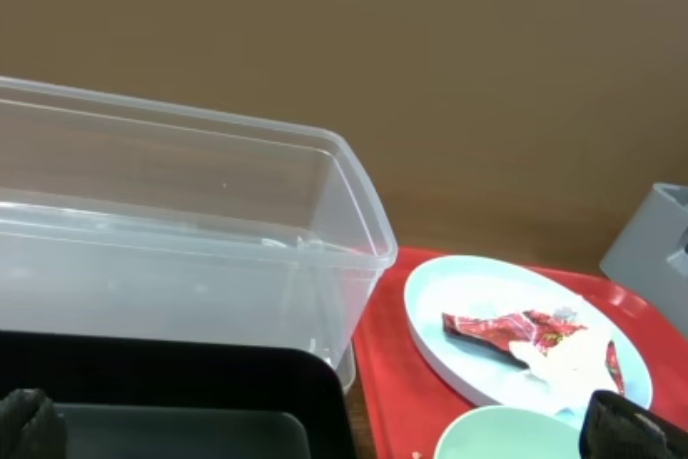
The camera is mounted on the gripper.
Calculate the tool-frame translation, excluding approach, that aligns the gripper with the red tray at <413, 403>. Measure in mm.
Right: 57 mm and down: 176 mm
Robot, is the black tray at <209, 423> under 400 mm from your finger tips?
Yes
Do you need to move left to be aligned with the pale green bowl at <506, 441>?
No
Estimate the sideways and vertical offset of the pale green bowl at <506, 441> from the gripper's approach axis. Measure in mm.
Right: 100 mm and down: 161 mm
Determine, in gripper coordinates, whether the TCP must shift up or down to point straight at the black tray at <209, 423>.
Down
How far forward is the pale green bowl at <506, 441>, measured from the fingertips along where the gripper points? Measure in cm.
14.1 cm
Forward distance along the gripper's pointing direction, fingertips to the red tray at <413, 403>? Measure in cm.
18.5 cm
